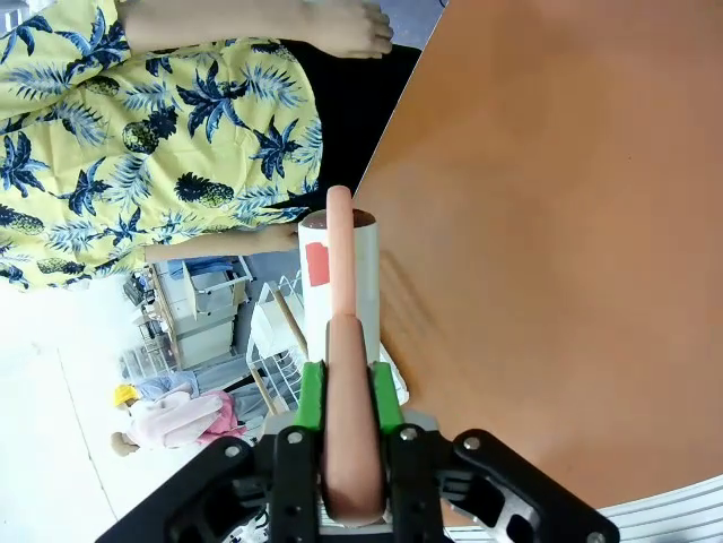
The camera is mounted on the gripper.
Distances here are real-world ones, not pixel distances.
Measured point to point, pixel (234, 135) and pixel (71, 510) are 5482 mm apart.
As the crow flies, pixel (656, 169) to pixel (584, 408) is 273 mm.
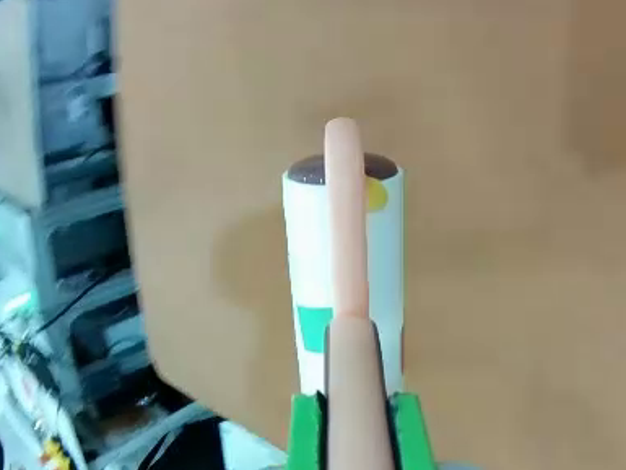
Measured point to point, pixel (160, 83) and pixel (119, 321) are 1464 mm apart.
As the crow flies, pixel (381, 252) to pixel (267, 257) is 407 mm.
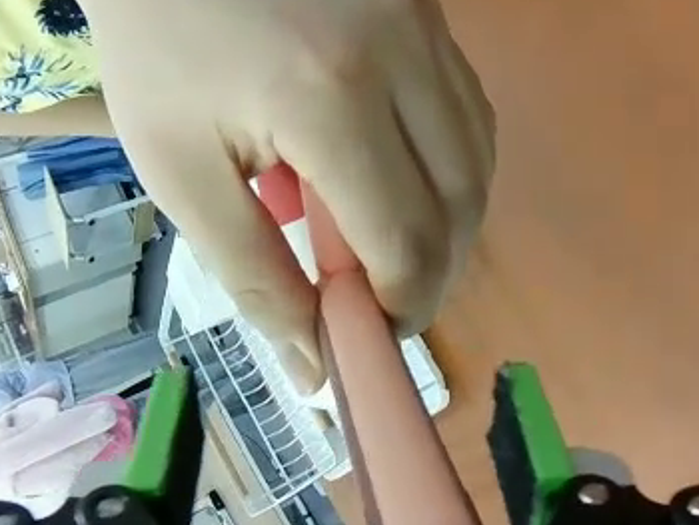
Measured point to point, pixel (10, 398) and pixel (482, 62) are 3589 mm apart.
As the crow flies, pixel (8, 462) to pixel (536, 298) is 2338 mm.
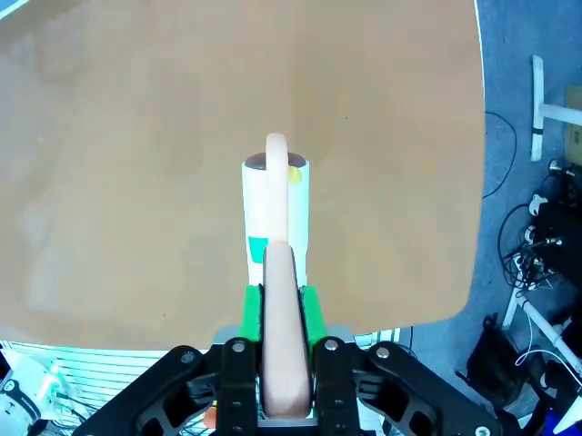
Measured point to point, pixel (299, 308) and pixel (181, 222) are 303 mm apart.
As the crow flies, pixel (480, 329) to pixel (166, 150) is 1807 mm.
